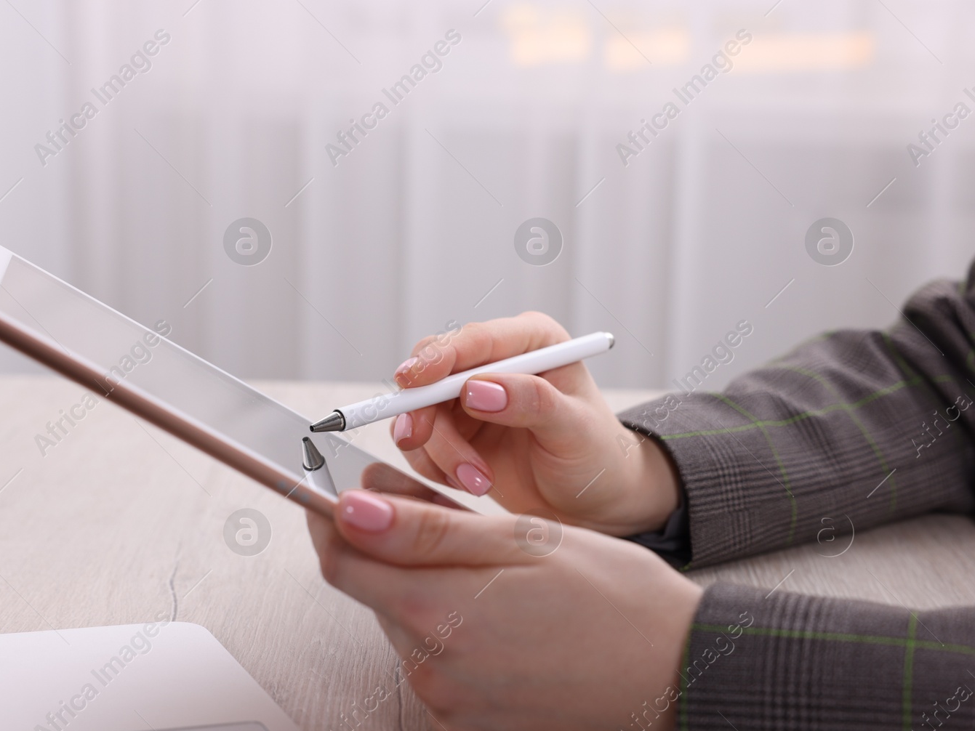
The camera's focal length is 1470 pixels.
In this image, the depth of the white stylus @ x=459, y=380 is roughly 67.1cm.
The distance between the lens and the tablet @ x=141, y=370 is 47.8cm.
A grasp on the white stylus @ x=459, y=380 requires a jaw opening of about 0.8cm.
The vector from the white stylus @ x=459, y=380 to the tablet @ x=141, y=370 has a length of 22.3cm.
